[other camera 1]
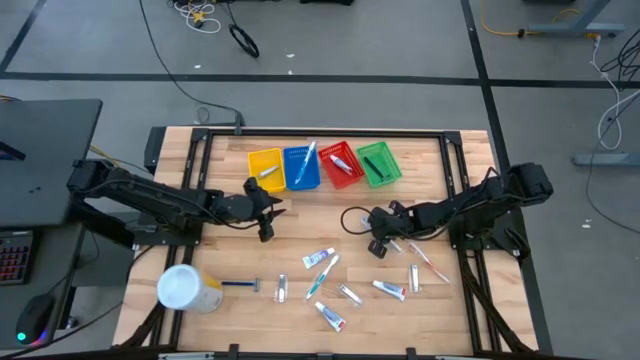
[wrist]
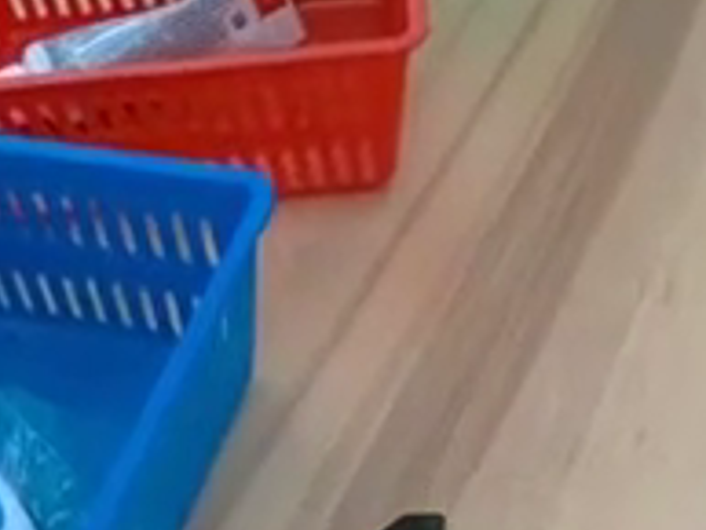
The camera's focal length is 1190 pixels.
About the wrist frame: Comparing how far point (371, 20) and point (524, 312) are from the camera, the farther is point (371, 20).
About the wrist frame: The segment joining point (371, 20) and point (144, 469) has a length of 20 centimetres.
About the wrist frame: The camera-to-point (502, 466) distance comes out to 27 centimetres.
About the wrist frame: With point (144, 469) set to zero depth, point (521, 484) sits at 4 centimetres.
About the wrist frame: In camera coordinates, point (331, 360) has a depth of 30 centimetres.
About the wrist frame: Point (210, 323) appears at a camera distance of 24 centimetres.
